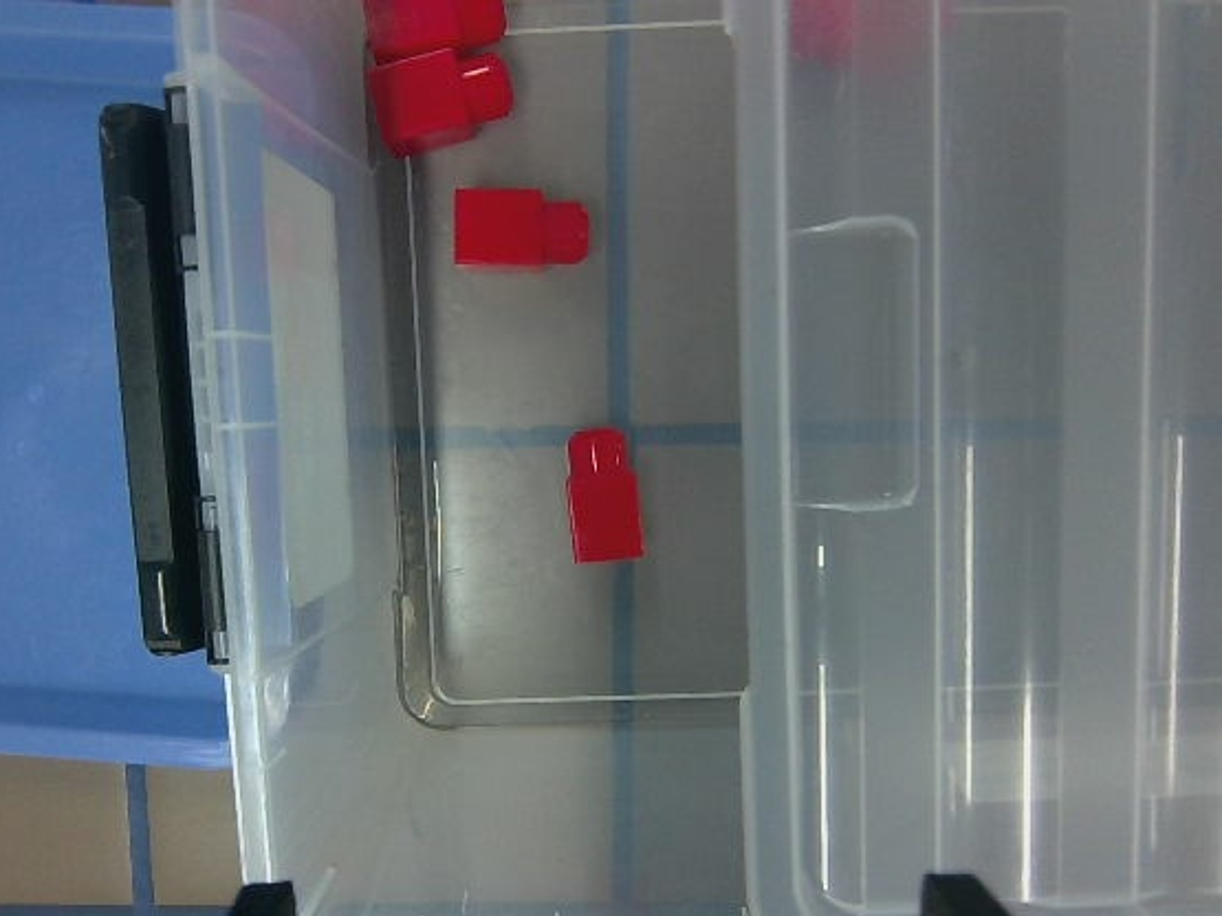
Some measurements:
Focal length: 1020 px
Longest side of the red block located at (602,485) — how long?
57 millimeters.
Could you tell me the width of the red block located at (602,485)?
29 millimeters.
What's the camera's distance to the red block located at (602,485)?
439 millimeters.
